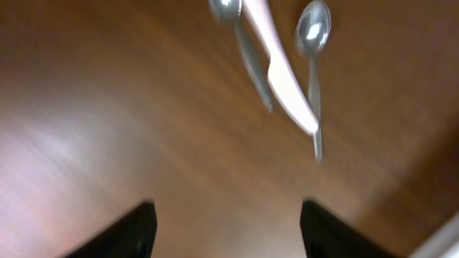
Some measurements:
Please say whether the pale pink knife lies to the right of the robot's hand. Return JSON. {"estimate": true}
Is the silver spoon located at column 314, row 24 found on the right side of the jaws from the camera's view? Return JSON. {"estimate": true}
Quick check: fingertips to the silver spoon located at column 314, row 24, along the approach axis, how far (cm)? Return JSON. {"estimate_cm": 14.4}
How far forward, along the gripper's axis, is the pale pink knife from the tips of the jaws (cm)? Return JSON. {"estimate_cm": 14.8}
